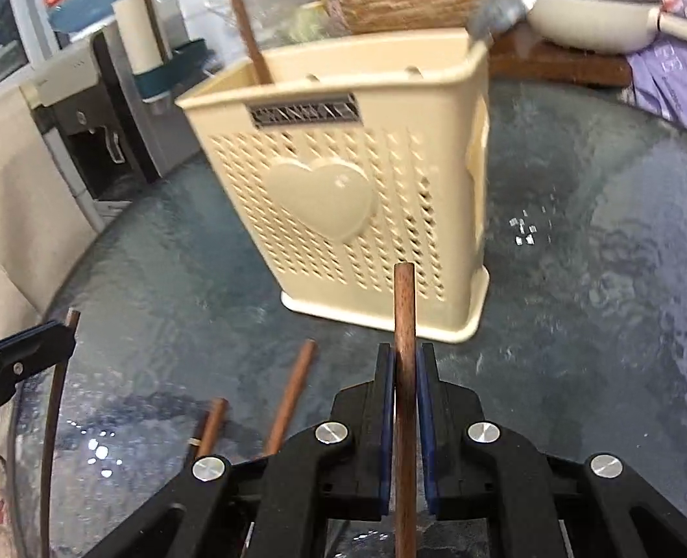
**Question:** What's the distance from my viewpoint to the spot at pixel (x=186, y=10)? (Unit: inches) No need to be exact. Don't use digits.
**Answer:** thirty inches

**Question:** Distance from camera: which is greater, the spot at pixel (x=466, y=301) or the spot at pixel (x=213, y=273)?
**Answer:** the spot at pixel (x=213, y=273)

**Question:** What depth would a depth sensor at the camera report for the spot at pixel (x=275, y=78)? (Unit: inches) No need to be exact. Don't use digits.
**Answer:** nine inches

